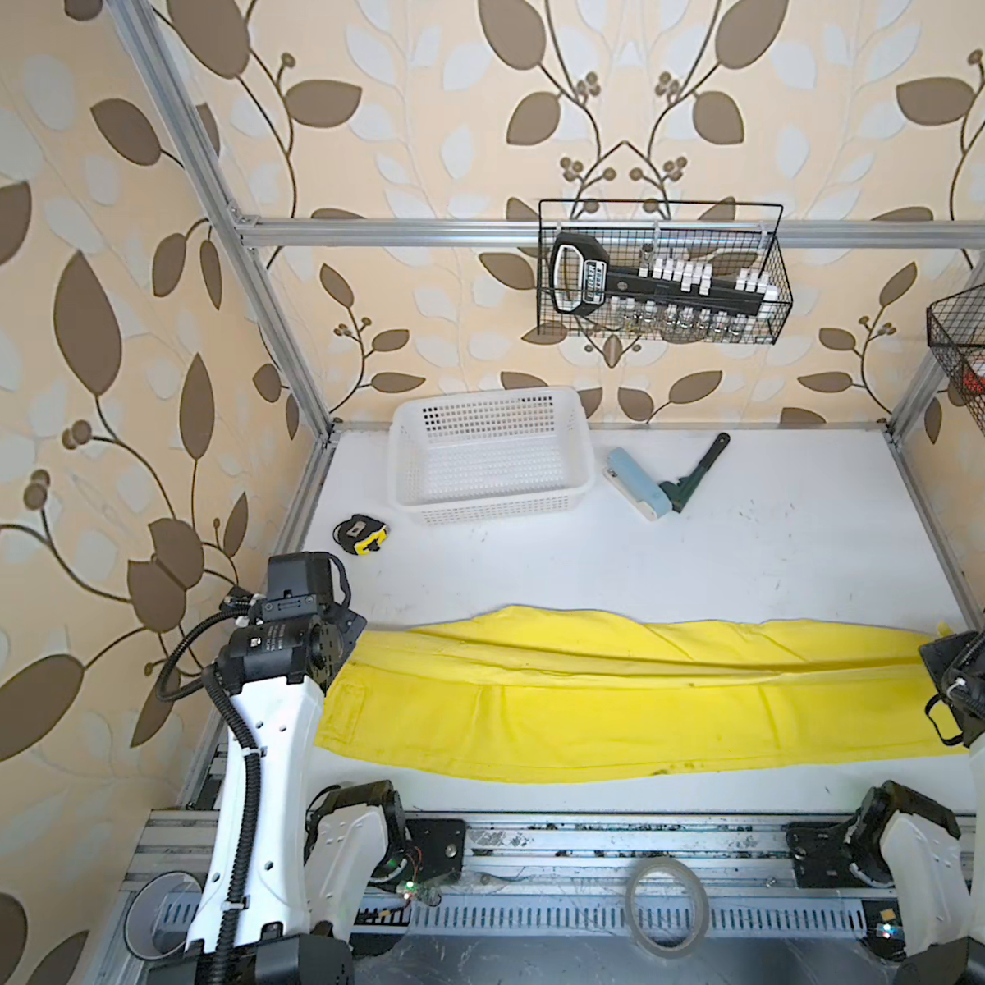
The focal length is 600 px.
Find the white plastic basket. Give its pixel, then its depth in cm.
(513, 456), 118.5 cm
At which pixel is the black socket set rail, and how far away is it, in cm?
(583, 273), 86.0 cm
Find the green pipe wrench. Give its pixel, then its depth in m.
(680, 490), 1.112 m
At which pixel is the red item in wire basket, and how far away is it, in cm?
(971, 382), 83.7 cm
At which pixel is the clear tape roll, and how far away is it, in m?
(703, 915), 0.715 m
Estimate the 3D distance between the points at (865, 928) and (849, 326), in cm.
90.6
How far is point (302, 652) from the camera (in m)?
0.504
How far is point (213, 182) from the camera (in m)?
0.869
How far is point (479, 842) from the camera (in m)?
0.764
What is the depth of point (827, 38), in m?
0.757
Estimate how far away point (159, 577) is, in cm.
80.7
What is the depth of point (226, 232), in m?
0.921
